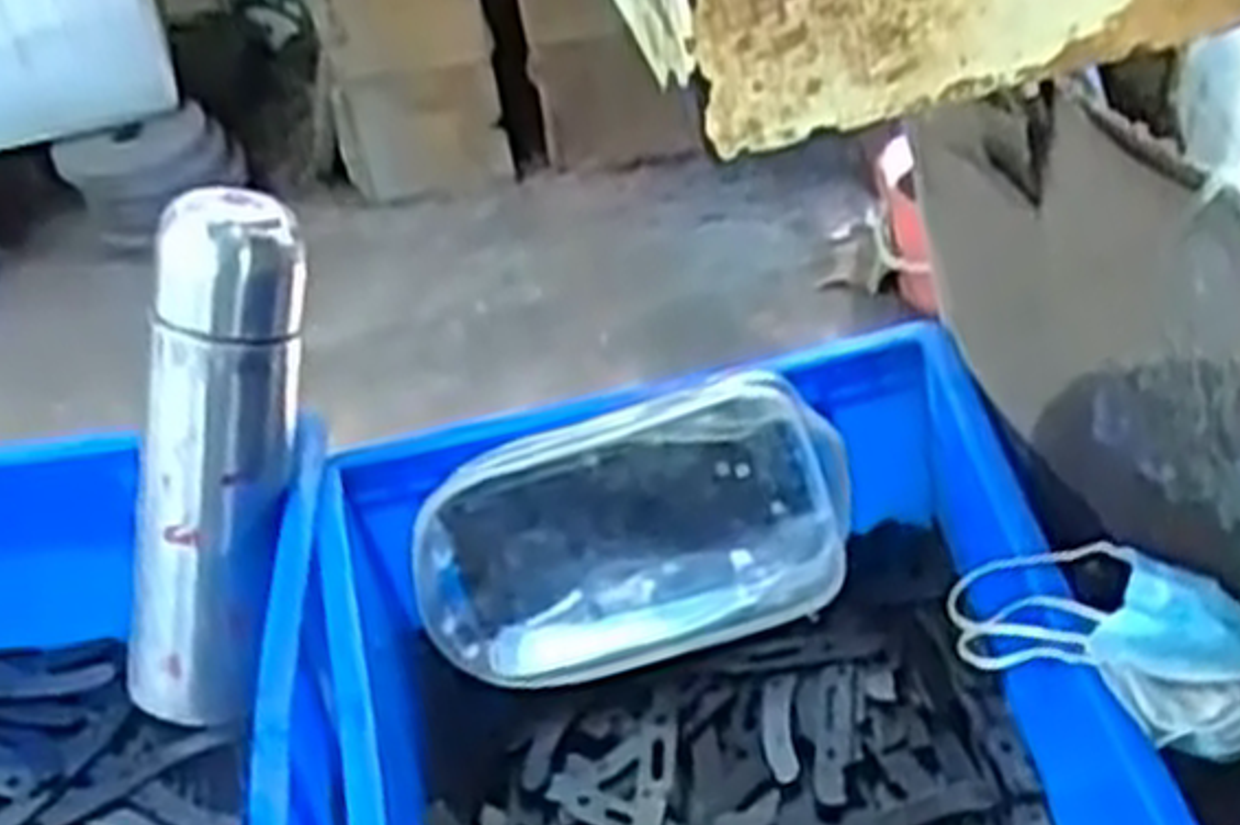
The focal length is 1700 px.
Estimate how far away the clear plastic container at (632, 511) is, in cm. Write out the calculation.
Endpoints: (417, 607), (850, 475)
True size ≈ 20.6 cm
Apparent size = √((850 − 417)² + (607 − 475)²) = 453 px
Distance = focal length × true size ÷ apparent size = 1700 × 20.6 ÷ 453 = 77.3 cm
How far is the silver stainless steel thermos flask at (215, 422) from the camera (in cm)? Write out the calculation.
Endpoints: (236, 186), (198, 727)
True size ≈ 24.3 cm
Apparent size = √((236 − 198)² + (727 − 186)²) = 542 px
Distance = focal length × true size ÷ apparent size = 1700 × 24.3 ÷ 542 = 76.2 cm
